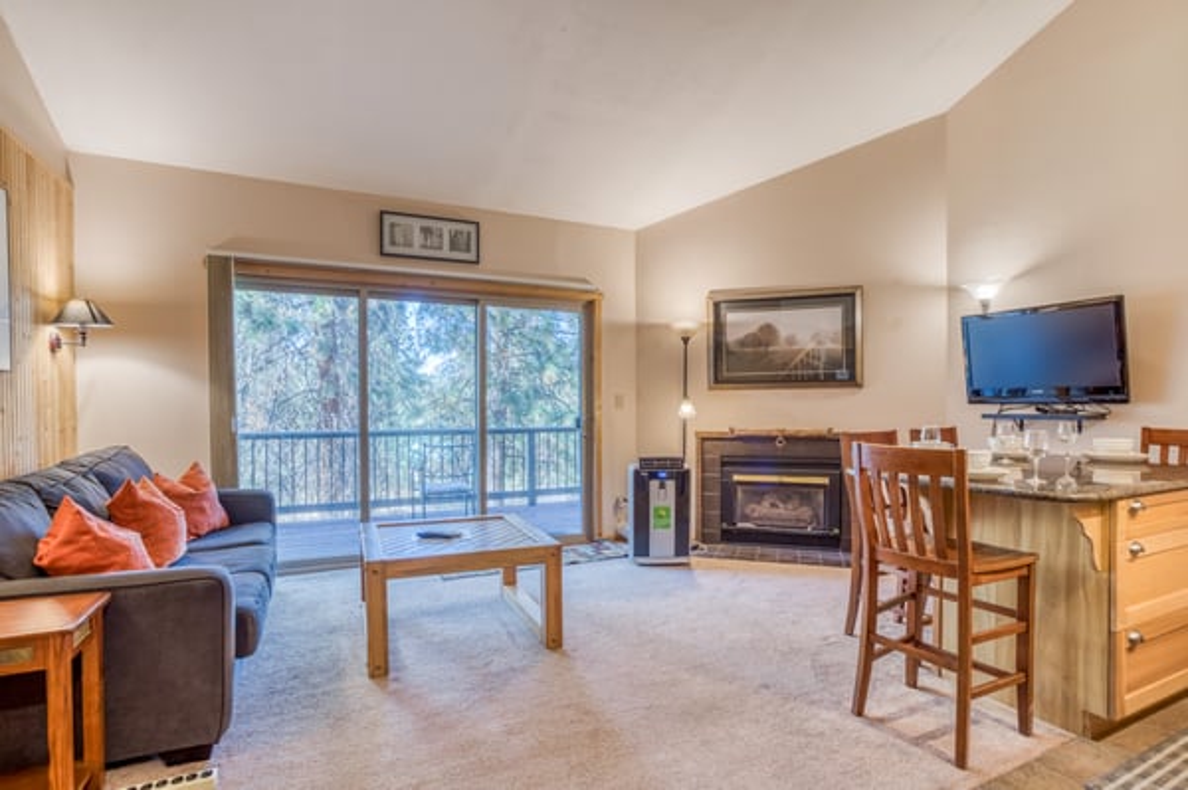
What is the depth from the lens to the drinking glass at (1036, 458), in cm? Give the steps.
Edges: (1033, 429), (1037, 489)
Physical size parallel to the image plane ~ 22.5 cm
Size in the image = sqrt((1037 - 1033)**2 + (489 - 429)**2) = 60 px
Focal length ~ 600 px
Distance from the camera = focal length * physical size / size in the image = 600 * 22.5 / 60 = 225.0 cm
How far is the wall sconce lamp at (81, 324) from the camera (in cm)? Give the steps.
Edges: (49, 324), (113, 324)
Physical size parallel to the image plane ~ 33.4 cm
Size in the image = 113 - 49 = 64 px
Distance from the camera = focal length * physical size / size in the image = 600 * 33.4 / 64 = 313.1 cm
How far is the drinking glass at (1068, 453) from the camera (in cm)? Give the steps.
Edges: (1068, 420), (1064, 490)
Physical size parallel to the image plane ~ 25.9 cm
Size in the image = sqrt((1068 - 1064)**2 + (490 - 420)**2) = 70 px
Distance from the camera = focal length * physical size / size in the image = 600 * 25.9 / 70 = 222.0 cm
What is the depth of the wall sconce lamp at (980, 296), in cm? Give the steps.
Edges: (962, 288), (1001, 288)
Physical size parallel to the image plane ~ 25.1 cm
Size in the image = 1001 - 962 = 39 px
Distance from the camera = focal length * physical size / size in the image = 600 * 25.1 / 39 = 386.2 cm
